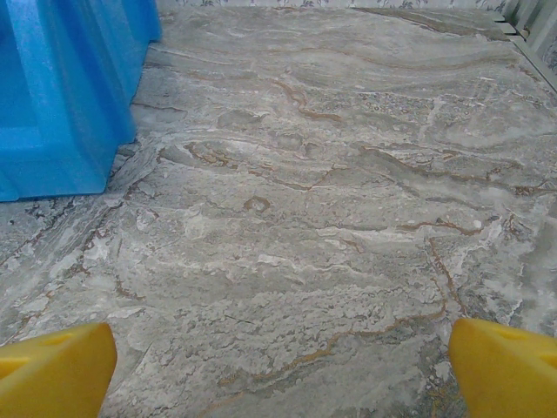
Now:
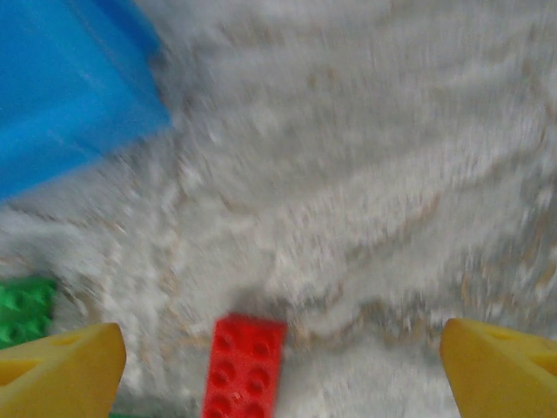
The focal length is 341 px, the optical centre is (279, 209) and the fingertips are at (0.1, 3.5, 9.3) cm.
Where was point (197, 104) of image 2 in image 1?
[140, 194]
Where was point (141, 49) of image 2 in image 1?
[113, 134]
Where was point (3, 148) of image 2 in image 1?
out of view
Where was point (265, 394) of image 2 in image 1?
out of view
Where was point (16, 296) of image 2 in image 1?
out of view
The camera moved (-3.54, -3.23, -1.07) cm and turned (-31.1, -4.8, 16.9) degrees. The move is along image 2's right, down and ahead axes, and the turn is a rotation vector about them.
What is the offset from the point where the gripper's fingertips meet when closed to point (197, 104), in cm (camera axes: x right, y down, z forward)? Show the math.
Same point in image 1: (140, 194)
Lens distortion: small
Corrected for the turn = (140, 194) rotated by (31.1, 4.8, -16.9) degrees = (126, 37)
Shift in x = 126 − 197 = -71 px
Pixels from centre = 126 − 279 = -153 px
Depth = (focal length × move right − pixels from centre × move ahead) / shift = (341 × (-3.54) − (-153) × (-1.07)) / (-71) = (-1207.14 − 163.71) / (-71) = -1370.85 / (-71) = 19.3 cm
Right of the camera = (x − centre x) × depth / focal length = (197 − 279) × 19.3 / 341 = -4.6 cm
Down from the camera = (y − centre y) × depth / focal length = (104 − 209) × 19.3 / 341 = -5.9 cm
From the fingertips = (right, down, depth) − fingertips = (-4.6, -5.9, 19.3) − (0.1, 3.5, 9.3) = (-4.7, -9.4, 10.0) cm
Between the fingers? no
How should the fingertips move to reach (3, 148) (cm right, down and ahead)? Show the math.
Same point in image 1: out of view, so can't triangulate
Depth ≈ 14.2 cm
Right of the camera ≈ -11.7 cm
Down from the camera ≈ -2.6 cm
From the fingertips = (right, down, depth) − fingertips = (-11.7, -2.6, 14.2) − (0.1, 3.5, 9.3) = (-11.8, -6.1, 4.9) cm
Between the fingers? no
